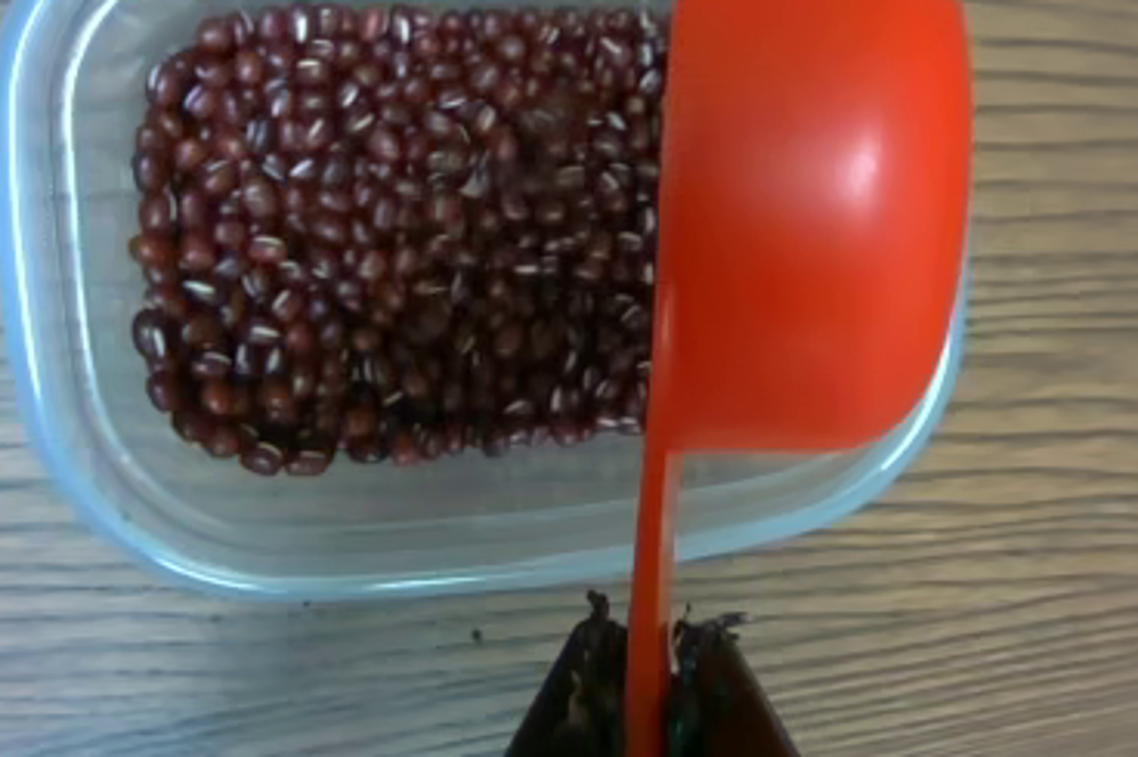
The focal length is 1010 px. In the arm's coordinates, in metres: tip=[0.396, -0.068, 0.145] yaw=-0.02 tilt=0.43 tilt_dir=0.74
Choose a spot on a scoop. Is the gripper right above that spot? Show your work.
Scoop: pixel (817, 106)
Going straight down, the gripper lands at: (494, 403)
Offset right in the image ~ 0.015 m
Offset up in the image ~ 0.053 m
Image right, in the arm's axes = (cos(yaw), sin(yaw)) = (cos(-0.02), sin(-0.02)) = (1.000, -0.020)
Image up, in the arm's axes = (-sin(yaw), cos(yaw)) = (0.020, 1.000)
Move = offset right * image right + offset up * image up = 0.015 * (1.000, -0.020) + 0.053 * (0.020, 1.000) = (0.016, 0.053) m
Target = tip + move = (0.396, -0.068) + (0.016, 0.053) = (0.412, -0.015) m
Length of the move = sqrt(0.016**2 + 0.053**2) = 0.055 m
Lined up (within 0.02 m)? 0.055 >= 0.02, so no
